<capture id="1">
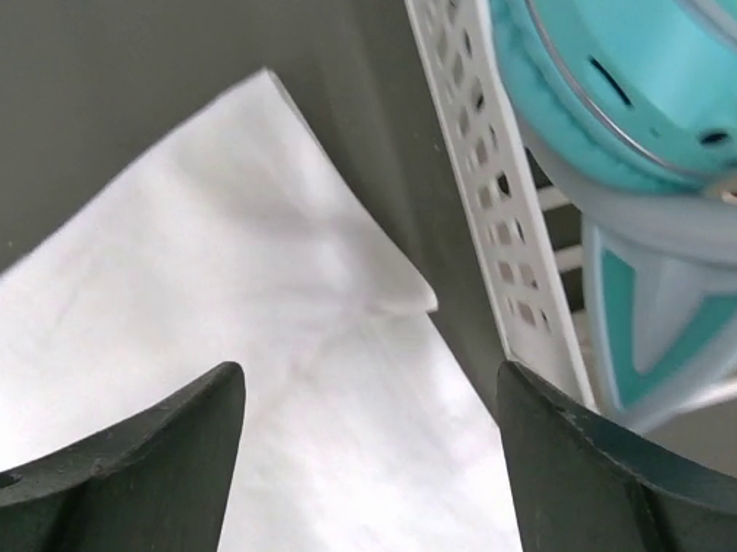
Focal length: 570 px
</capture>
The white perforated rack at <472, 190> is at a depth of 19.0 centimetres.
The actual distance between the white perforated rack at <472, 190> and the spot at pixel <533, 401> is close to 9.3 centimetres.
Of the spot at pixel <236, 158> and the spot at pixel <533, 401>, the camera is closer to the spot at pixel <533, 401>.
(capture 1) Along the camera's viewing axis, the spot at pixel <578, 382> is 13.4 centimetres out.
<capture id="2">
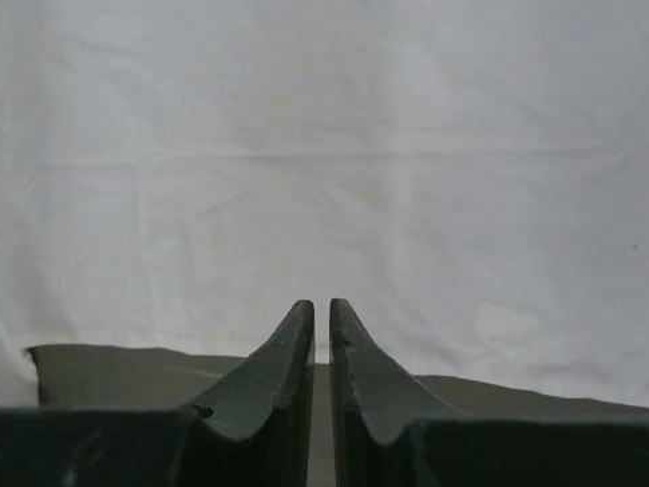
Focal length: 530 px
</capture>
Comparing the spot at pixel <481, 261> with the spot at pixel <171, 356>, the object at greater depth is the spot at pixel <171, 356>.
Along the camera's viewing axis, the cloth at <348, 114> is 25.7 centimetres out.
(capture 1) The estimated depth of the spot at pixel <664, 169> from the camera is 11.2 centimetres.
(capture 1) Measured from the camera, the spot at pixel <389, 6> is 20.9 centimetres away.
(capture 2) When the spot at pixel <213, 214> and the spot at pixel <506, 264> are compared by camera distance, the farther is the spot at pixel <213, 214>.
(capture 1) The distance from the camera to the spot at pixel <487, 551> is 21.5 centimetres.
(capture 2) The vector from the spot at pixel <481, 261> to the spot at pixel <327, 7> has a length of 14.4 centimetres.
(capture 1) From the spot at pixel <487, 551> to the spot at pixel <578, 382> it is 11.4 centimetres.
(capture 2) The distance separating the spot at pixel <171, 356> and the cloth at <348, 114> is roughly 16.8 centimetres.
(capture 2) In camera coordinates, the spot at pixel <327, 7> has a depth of 25.4 centimetres.
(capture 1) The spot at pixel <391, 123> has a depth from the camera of 21.0 centimetres.
